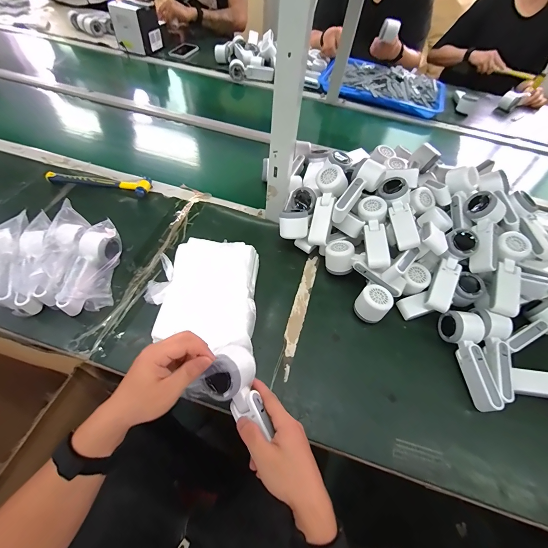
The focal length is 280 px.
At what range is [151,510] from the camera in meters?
0.57

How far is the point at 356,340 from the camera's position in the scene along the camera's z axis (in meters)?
0.53

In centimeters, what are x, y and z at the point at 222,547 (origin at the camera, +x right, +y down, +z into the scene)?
(-9.3, 48.9, 50.8)

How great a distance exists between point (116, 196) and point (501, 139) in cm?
130.7

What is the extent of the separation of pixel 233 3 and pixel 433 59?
98.2cm

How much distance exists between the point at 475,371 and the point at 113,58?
5.432 feet

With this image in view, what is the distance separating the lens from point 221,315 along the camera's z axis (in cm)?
48.5

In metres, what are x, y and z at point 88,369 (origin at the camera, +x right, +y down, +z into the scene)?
(-0.371, 0.191, 0.567)

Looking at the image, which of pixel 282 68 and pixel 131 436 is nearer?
pixel 282 68

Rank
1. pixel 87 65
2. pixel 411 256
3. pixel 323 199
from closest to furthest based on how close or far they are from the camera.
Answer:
pixel 411 256 < pixel 323 199 < pixel 87 65

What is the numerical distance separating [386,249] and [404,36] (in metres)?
1.27

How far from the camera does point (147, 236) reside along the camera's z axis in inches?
24.78

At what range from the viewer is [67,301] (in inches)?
18.89

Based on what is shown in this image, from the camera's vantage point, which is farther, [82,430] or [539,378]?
[539,378]

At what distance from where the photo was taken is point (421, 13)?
3.955 feet

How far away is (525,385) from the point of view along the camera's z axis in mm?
484

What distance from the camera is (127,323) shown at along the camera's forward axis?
0.51 m

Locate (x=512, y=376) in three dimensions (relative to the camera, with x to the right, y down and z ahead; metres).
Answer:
(0.411, 0.177, 0.490)

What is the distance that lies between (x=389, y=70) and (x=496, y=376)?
114.0 cm

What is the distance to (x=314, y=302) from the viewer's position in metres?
0.56

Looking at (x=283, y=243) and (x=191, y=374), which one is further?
(x=283, y=243)

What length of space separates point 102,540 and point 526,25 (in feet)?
7.13

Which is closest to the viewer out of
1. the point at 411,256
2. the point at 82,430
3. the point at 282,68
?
the point at 82,430
